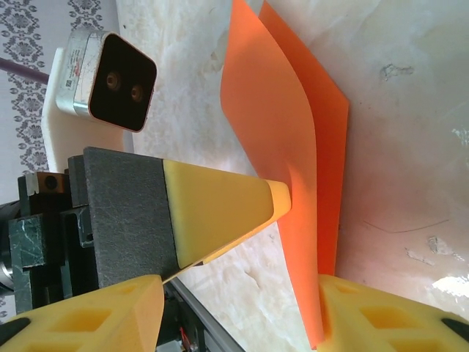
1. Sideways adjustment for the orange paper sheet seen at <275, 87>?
2.5 cm right.
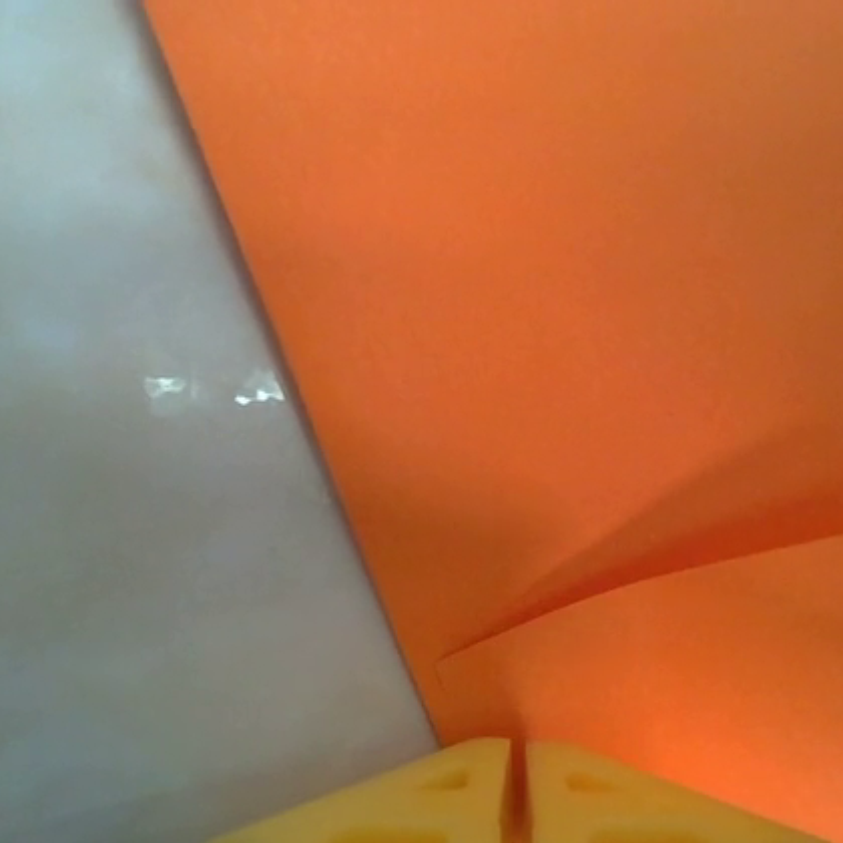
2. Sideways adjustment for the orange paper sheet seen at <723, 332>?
2.7 cm right.
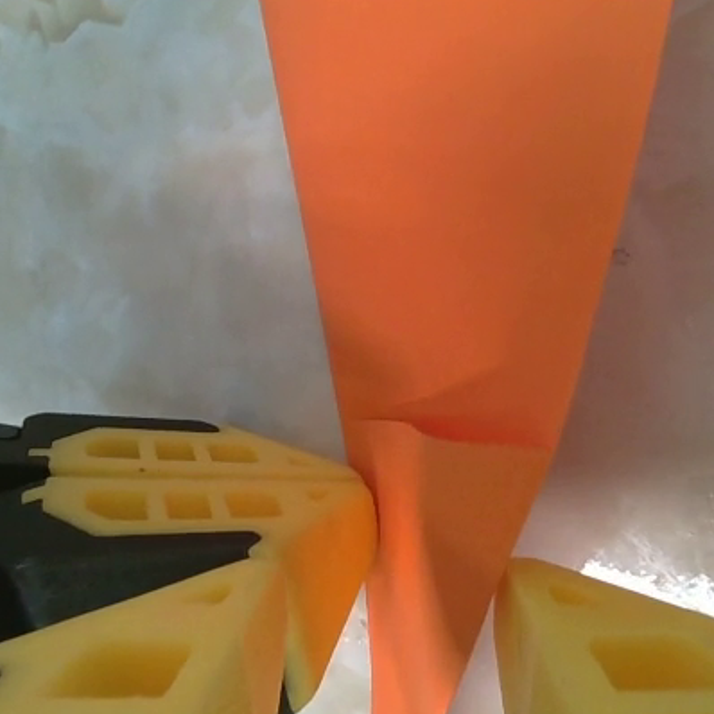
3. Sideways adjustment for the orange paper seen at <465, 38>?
1.3 cm right.
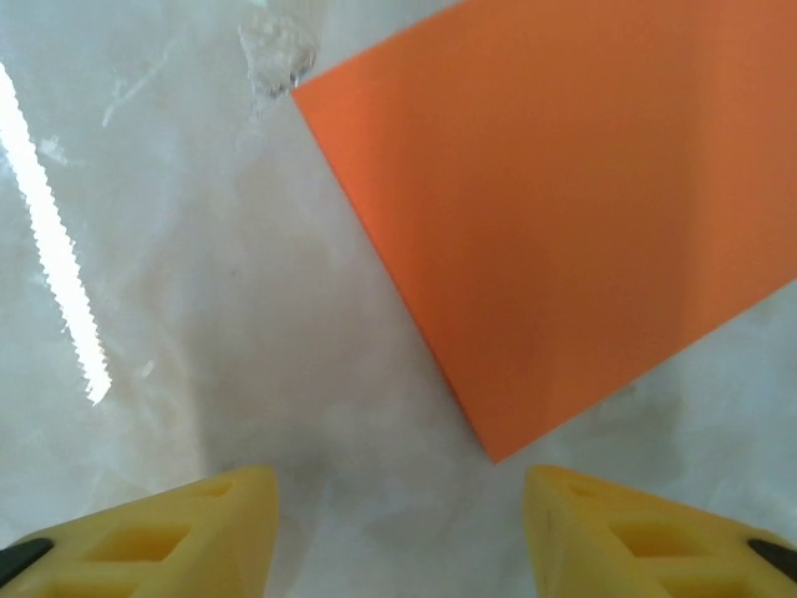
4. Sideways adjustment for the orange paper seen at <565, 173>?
3.6 cm right.
